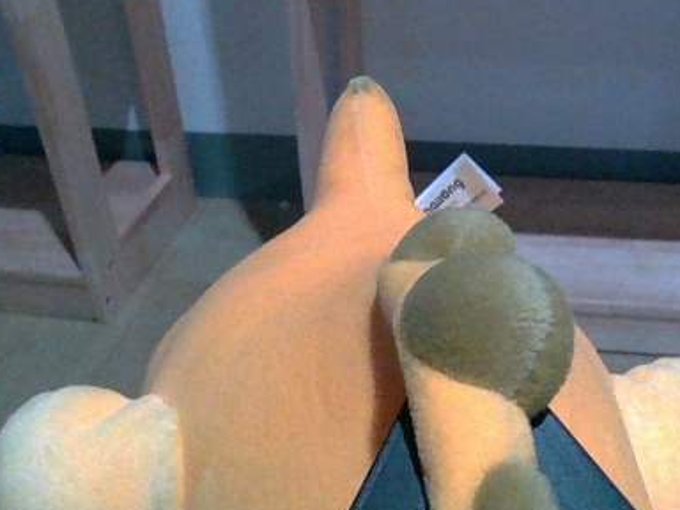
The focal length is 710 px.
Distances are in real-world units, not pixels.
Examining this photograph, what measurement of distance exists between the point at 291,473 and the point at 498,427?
61 mm

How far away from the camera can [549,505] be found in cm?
6.8

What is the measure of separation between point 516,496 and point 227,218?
1.10 meters

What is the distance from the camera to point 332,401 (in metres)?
0.12

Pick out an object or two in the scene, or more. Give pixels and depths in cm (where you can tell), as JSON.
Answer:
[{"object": "small white tag", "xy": [459, 192]}, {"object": "orange-yellow plush toy", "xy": [280, 386], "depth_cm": 13.6}]

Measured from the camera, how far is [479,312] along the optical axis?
7.6 centimetres

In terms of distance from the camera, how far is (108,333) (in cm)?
92.8

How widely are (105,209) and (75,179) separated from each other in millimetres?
71

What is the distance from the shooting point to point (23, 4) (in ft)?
2.44

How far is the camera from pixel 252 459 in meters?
0.14

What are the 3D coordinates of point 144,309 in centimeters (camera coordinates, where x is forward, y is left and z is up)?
(96.6, 25.7, -7.1)

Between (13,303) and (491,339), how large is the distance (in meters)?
1.02

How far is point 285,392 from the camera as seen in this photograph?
5.29 inches

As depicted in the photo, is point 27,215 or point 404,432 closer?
point 404,432

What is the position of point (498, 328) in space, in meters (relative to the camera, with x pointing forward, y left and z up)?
(0.076, -0.017, -0.008)

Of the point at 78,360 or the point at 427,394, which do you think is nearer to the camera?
the point at 427,394

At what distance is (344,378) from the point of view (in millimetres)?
124
